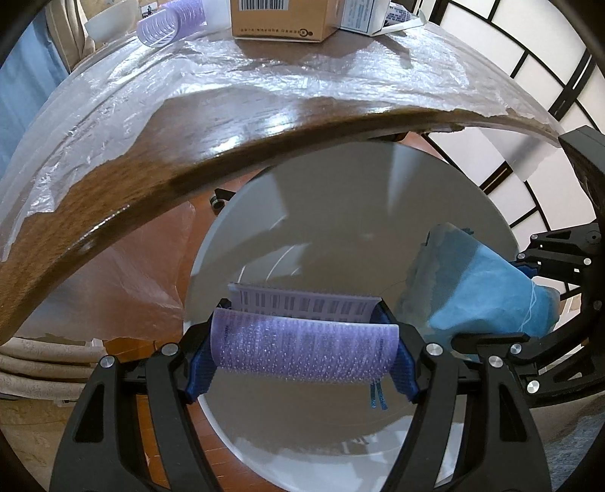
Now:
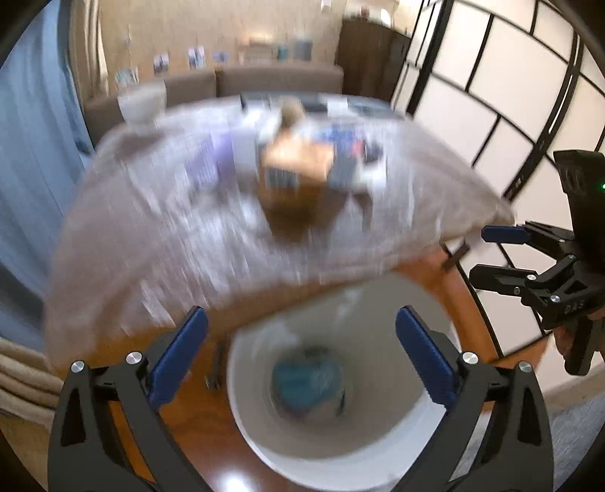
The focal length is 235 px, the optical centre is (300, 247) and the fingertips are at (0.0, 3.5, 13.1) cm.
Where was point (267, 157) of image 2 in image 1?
out of view
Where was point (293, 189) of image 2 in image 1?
[281, 1]
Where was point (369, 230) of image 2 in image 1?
[410, 66]
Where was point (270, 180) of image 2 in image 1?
[245, 2]
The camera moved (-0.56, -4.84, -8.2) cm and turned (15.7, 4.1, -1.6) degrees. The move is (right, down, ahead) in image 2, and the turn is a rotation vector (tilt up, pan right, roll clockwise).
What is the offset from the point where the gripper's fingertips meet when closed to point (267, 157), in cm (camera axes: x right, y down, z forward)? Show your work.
In image 1: out of view, so can't triangulate
Estimated depth ~ 15.8 cm
Right of the camera ~ -2.4 cm
Down from the camera ~ -6.4 cm
From the fingertips = (right, down, depth) - fingertips = (-2.4, -6.4, 15.8) - (0.0, 3.5, 13.1) = (-2.4, -9.9, 2.7) cm
Between the fingers? no
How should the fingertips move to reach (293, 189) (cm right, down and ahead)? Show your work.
In image 1: (281, 1)
Lens distortion: too large to triangulate
Estimated depth ~ 17.3 cm
Right of the camera = (x - centre x) * depth / focal length = (293 - 300) * 17.3 / 235 = -0.5 cm
Down from the camera = (y - centre y) * depth / focal length = (189 - 247) * 17.3 / 235 = -4.3 cm
From the fingertips = (right, down, depth) - fingertips = (-0.5, -4.3, 17.3) - (0.0, 3.5, 13.1) = (-0.5, -7.8, 4.2) cm
Between the fingers? no
